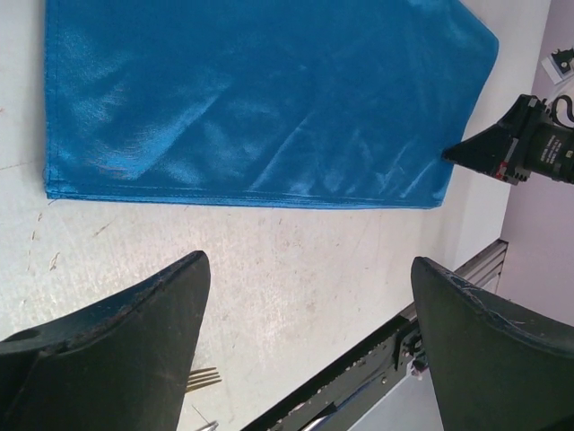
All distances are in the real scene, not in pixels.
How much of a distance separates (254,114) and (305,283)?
18.5 centimetres

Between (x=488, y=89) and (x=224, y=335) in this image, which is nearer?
(x=224, y=335)

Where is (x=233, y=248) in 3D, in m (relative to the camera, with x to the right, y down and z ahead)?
(-0.044, 0.027, 0.325)

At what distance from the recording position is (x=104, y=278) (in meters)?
0.262

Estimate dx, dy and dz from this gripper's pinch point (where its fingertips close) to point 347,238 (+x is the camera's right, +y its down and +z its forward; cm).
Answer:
(6.0, 0.7, 27.8)

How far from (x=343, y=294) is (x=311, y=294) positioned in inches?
2.32

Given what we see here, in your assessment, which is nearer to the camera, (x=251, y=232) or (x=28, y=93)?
(x=28, y=93)

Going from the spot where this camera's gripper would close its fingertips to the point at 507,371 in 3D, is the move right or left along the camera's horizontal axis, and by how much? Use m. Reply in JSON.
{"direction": "right", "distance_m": 0.035}

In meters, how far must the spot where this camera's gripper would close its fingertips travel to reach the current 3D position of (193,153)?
0.157

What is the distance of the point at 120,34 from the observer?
0.224 m

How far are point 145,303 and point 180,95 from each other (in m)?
0.192

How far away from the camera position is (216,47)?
0.262 m

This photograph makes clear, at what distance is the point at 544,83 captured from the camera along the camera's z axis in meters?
0.657

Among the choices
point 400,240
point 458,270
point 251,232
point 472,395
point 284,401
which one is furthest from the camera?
point 458,270

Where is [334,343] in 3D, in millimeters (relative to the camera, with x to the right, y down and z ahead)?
(60, 159, 475)

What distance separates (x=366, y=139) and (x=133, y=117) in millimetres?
233

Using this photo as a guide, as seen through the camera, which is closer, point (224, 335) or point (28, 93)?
point (28, 93)

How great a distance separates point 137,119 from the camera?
243mm

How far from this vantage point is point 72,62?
213 mm

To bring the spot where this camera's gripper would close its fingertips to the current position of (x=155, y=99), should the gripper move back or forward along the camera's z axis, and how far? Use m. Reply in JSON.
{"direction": "forward", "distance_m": 0.098}

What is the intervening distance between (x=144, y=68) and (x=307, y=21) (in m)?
0.137

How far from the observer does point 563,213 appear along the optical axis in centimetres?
71.0

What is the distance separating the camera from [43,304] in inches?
9.54

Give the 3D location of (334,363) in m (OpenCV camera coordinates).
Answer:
(0.061, 0.190, 0.491)

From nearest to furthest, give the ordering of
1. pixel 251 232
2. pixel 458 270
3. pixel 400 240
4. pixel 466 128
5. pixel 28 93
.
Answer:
pixel 28 93 → pixel 251 232 → pixel 400 240 → pixel 466 128 → pixel 458 270

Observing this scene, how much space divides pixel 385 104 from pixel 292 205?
0.151 metres

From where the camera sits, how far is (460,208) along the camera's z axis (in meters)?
0.603
